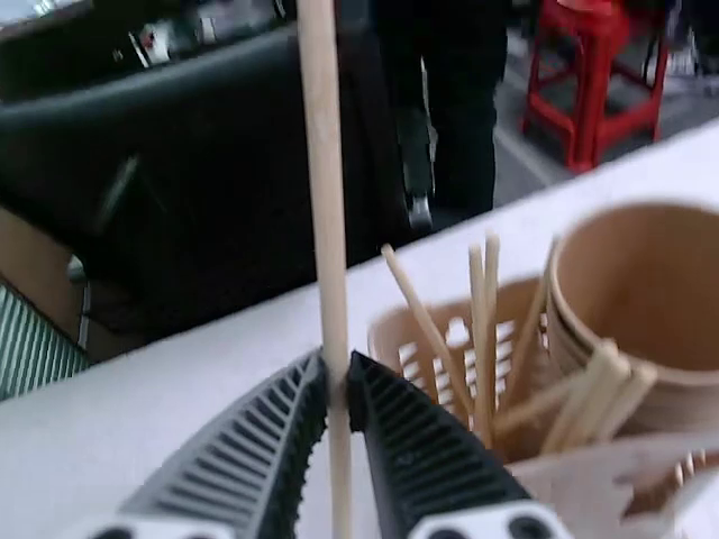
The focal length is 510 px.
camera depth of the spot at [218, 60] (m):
0.466
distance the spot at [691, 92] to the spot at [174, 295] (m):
2.022
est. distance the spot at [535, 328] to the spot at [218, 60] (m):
0.385
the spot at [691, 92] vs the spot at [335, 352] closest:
spot at [335, 352]
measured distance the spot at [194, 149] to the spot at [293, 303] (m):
0.198
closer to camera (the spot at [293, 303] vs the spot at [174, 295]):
spot at [293, 303]
